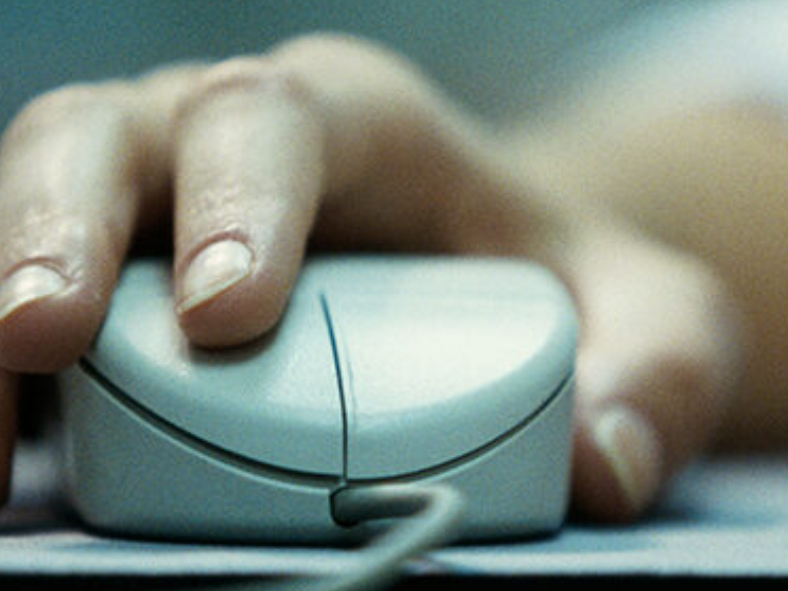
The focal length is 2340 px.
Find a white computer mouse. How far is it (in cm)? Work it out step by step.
Pixel: (327, 405)
Edge pixels: (64, 435), (568, 375)
Apparent span = sqrt((568 - 64)^2 + (435 - 375)^2) = 508 px
True span ≈ 6.4 cm
Distance = focal length * true span / apparent span = 2340 * 6.4 / 508 = 29.5 cm
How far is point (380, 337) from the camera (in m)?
0.298
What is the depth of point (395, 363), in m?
0.296
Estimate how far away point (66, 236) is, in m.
0.307
